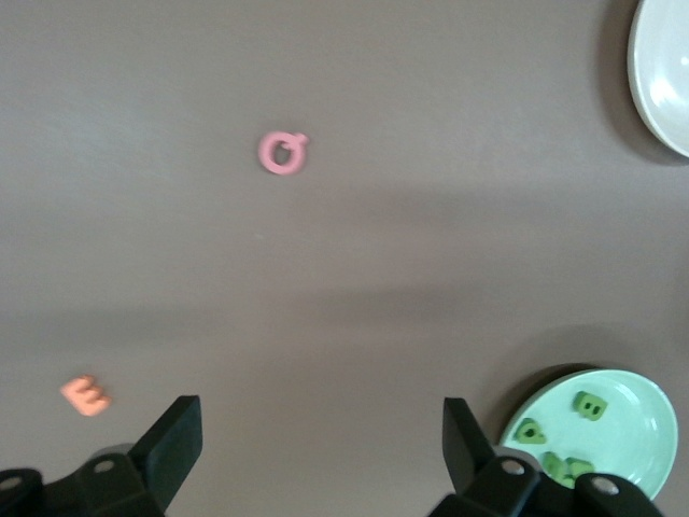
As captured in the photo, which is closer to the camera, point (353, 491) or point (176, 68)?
point (176, 68)

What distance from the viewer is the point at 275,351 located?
1.212ft

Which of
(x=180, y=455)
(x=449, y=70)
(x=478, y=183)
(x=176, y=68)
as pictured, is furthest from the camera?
(x=478, y=183)

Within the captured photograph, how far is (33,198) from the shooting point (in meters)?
0.314

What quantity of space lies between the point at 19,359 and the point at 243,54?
0.998 ft

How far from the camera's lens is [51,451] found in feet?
1.177

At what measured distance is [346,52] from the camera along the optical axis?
326 millimetres

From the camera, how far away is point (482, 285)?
387 mm

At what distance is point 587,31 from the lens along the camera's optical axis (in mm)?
351

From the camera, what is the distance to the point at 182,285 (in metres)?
0.345

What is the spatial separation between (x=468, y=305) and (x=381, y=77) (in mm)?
214

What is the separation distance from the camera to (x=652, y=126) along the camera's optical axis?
0.354 m

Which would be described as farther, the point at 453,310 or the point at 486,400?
the point at 486,400

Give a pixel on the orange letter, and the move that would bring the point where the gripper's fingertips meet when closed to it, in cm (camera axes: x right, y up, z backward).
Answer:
(86, 395), offset (-20.7, -4.8, -18.0)

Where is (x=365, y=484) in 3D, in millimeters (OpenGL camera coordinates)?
(17, -220, -413)

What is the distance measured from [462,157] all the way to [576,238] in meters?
0.139

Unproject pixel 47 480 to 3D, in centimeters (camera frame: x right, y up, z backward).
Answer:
(-26.4, -19.1, -36.4)

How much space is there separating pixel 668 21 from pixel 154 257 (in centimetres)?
47.3
